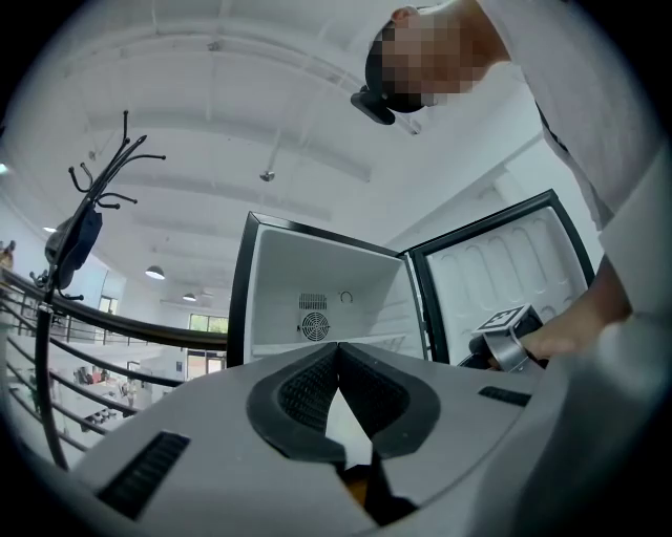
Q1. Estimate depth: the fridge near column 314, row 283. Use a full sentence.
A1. The fridge near column 314, row 283 sits 0.49 metres from the camera.

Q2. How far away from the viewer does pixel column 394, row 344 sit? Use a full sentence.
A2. Pixel column 394, row 344 lies at roughly 0.43 metres from the camera.

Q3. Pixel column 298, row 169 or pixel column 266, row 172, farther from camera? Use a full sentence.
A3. In terms of distance to the camera, between pixel column 298, row 169 and pixel column 266, row 172 the larger belongs to pixel column 298, row 169.

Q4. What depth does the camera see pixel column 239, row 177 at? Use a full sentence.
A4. Pixel column 239, row 177 appears at a camera distance of 2.65 metres.

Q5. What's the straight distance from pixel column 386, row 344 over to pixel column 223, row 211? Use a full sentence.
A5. Between pixel column 386, row 344 and pixel column 223, row 211, the distance is 4.17 metres.

